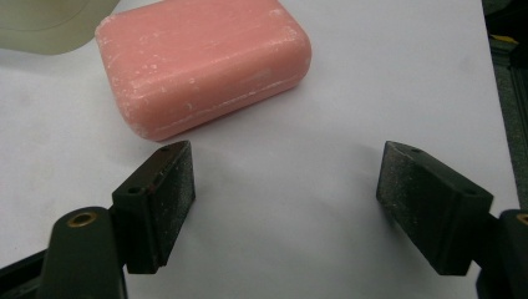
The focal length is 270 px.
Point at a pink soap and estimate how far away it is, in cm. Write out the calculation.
Position in the image: (202, 56)
Edges: (110, 86), (298, 23)
Apparent size = sqrt((298 - 110)**2 + (86 - 23)**2) = 198 px
True size ~ 7.4 cm
Depth = focal length * true size / apparent size = 270 * 7.4 / 198 = 10.1 cm
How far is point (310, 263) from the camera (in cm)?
9.6
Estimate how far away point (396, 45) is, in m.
0.14
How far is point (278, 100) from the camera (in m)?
0.13
